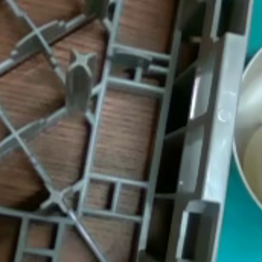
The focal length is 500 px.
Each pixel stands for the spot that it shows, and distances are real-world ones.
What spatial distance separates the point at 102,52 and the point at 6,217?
105 millimetres

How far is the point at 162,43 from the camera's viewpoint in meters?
0.291

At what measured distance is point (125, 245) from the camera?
269mm

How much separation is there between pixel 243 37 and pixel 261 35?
11.4 centimetres

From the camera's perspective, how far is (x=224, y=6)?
0.215 metres

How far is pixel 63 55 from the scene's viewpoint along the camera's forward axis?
11.08 inches

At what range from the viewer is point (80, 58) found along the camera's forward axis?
18.8cm

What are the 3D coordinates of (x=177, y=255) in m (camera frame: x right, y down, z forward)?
(0.019, 0.051, 0.198)

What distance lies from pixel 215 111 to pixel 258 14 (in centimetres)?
13.7

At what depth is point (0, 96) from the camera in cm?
27.7

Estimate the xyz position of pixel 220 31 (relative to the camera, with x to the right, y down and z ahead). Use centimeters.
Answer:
(3.9, -4.3, 21.5)

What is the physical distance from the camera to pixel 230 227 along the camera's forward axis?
0.280 m

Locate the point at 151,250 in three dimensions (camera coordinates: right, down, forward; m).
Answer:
(0.011, 0.062, 0.251)

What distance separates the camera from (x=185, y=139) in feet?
0.722

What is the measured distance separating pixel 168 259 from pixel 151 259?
2.0cm

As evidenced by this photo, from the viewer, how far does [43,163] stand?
27.1cm
